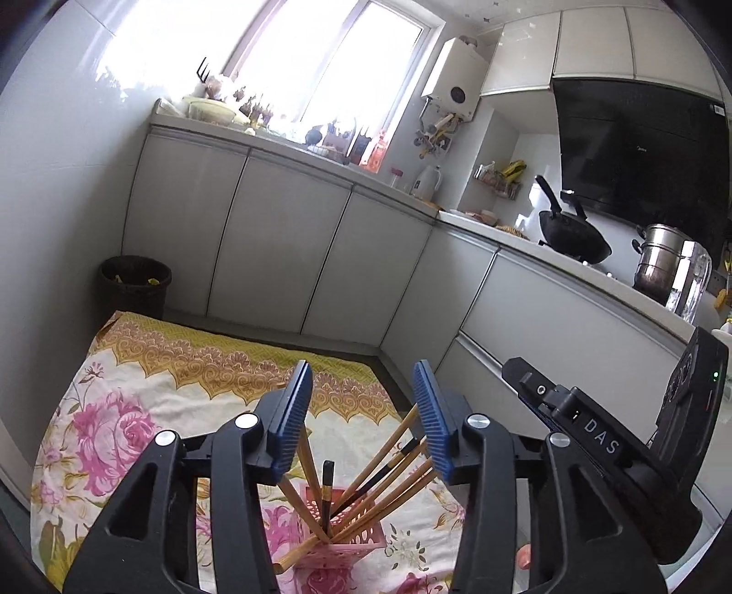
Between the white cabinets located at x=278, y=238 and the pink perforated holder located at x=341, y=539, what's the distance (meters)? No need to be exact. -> It comes to 0.95 meters.
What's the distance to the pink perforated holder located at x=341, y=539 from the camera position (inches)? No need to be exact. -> I'd say 8 inches.
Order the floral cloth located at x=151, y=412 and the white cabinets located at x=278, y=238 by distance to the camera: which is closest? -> The nearer one is the floral cloth.
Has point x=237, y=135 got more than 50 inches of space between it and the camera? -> No
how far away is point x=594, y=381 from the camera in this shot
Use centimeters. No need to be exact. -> Somewhere near 51 centimeters.
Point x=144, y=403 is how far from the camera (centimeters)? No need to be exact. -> Point x=144, y=403 sits about 30 centimeters away.
